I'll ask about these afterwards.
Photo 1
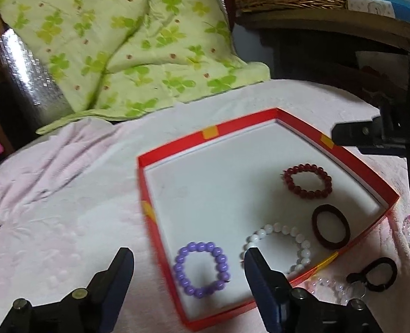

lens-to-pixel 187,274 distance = 18.4 centimeters
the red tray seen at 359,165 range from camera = 23.0 centimeters
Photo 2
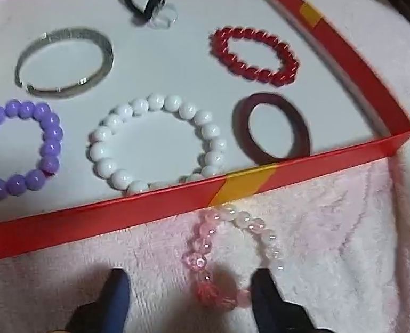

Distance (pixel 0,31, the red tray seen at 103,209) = 18.7 centimeters
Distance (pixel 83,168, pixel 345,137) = 16.0 centimeters
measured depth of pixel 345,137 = 20.1 centimeters
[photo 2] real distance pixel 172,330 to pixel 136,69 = 14.9 centimeters
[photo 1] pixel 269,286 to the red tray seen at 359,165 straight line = 23.9 centimeters
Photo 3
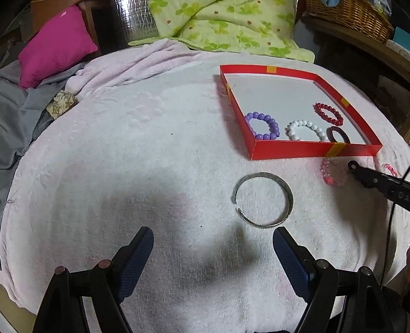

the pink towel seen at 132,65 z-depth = 43.6 centimeters
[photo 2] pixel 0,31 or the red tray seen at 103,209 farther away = pixel 0,31
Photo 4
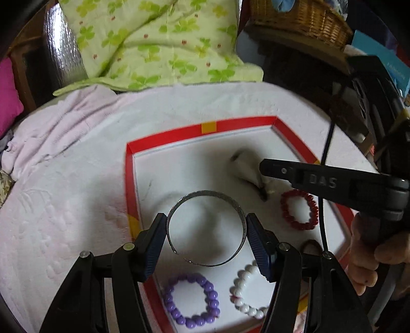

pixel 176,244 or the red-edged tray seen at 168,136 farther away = the red-edged tray seen at 168,136
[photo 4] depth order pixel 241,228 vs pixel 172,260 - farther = pixel 241,228
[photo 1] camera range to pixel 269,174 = 27.3 centimeters
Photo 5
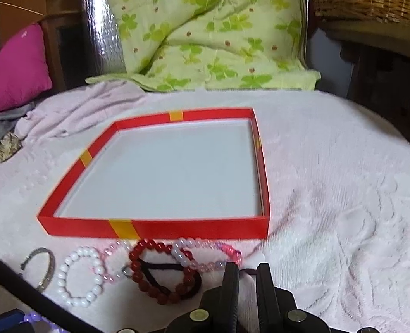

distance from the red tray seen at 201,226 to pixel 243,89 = 54.3 centimeters
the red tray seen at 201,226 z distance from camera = 20.4 centimeters
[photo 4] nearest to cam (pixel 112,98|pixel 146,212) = pixel 146,212
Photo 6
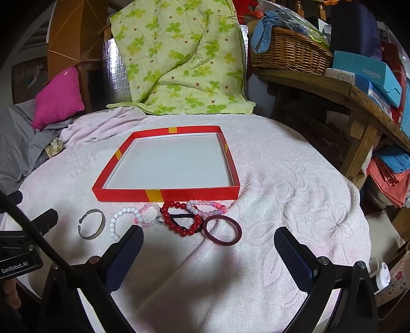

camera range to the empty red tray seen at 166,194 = 24.3 centimeters
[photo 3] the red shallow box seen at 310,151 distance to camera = 18.8 centimeters
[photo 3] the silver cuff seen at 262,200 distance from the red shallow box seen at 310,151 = 9.3 centimeters
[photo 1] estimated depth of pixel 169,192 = 28.2 centimeters
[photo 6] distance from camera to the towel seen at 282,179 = 31.1 centimeters
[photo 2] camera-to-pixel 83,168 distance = 14.8 centimeters
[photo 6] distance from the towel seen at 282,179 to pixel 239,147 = 15.4 centimeters
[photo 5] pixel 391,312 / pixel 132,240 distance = 25.2 centimeters
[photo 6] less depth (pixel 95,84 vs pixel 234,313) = pixel 234,313
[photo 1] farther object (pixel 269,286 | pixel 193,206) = pixel 193,206
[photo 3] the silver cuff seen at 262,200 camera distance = 16.9 centimeters
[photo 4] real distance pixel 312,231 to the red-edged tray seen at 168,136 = 23.7 centimeters
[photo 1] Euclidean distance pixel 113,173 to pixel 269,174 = 27.1 centimeters
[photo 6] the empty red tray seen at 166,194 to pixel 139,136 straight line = 28.9 centimeters
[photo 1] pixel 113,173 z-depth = 37.2 centimeters
